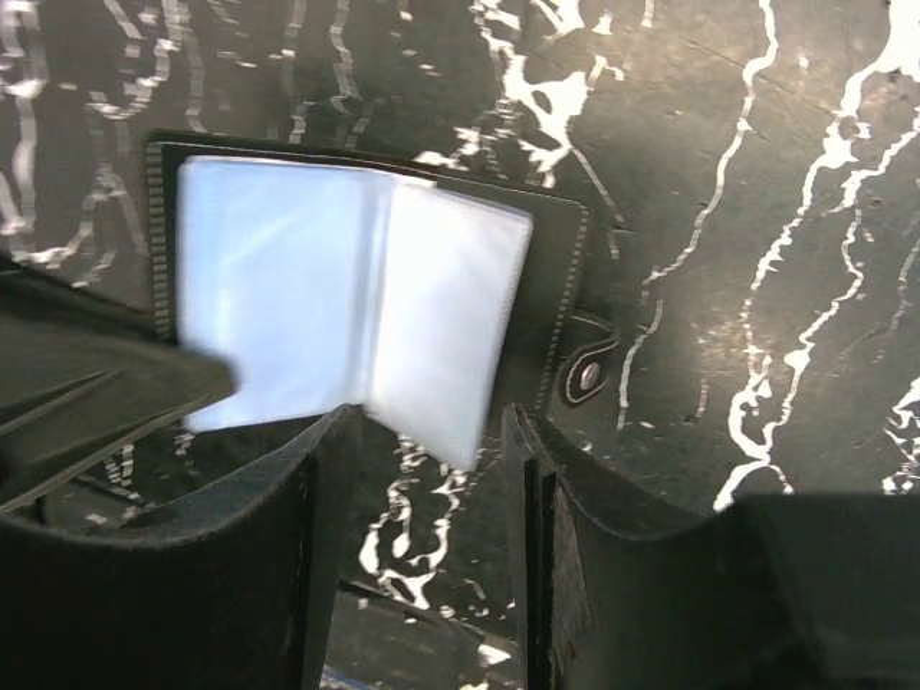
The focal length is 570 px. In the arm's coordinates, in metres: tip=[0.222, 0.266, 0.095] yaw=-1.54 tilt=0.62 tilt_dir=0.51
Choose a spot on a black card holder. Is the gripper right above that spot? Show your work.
Black card holder: pixel (557, 341)
Spot straight below the gripper: (476, 356)
Error right in the picture ≈ 0.024 m
Error up in the picture ≈ 0.000 m
Picture right, in the arm's axes = (cos(yaw), sin(yaw)) = (cos(-1.54), sin(-1.54)) = (0.031, -1.000)
Picture up, in the arm's axes = (-sin(yaw), cos(yaw)) = (1.000, 0.031)
Move = error right × picture right + error up × picture up = 0.024 × (0.031, -1.000) + 0.000 × (1.000, 0.031) = (0.001, -0.024) m
New position = tip + move = (0.222, 0.266) + (0.001, -0.024) = (0.223, 0.242) m
Distance to move = √(0.001² + (-0.024)²) = 0.024 m
Lined up (within 0.02 m)? 0.024 ≥ 0.02, so no
